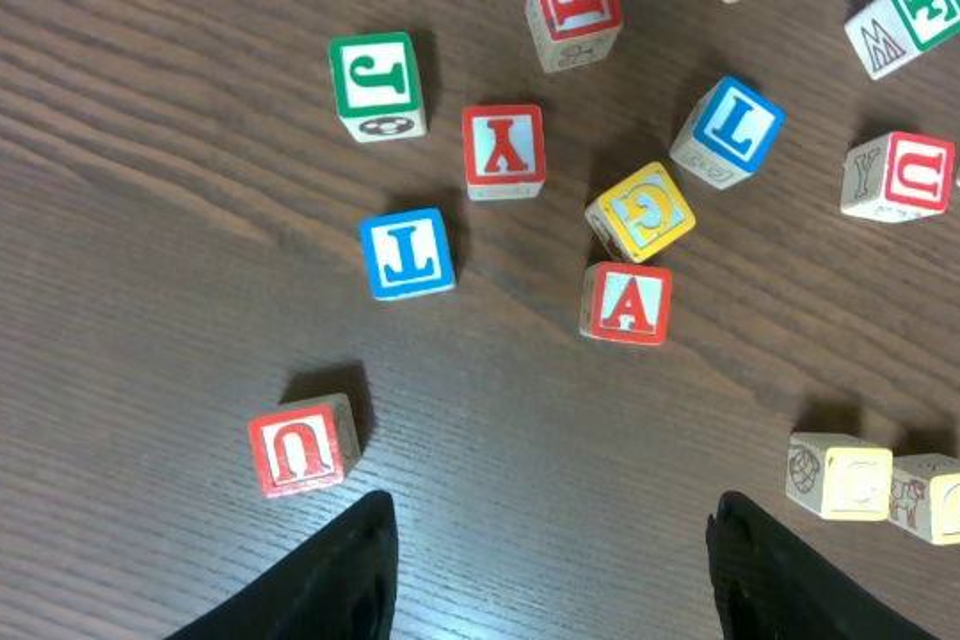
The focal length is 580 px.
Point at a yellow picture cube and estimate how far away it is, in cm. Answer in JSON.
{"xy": [943, 489], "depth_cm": 24.2}
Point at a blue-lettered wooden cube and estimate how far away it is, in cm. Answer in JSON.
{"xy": [400, 237], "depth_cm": 21.5}
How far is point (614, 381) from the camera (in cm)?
25.6
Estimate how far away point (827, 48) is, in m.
0.27
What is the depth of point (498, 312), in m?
0.25
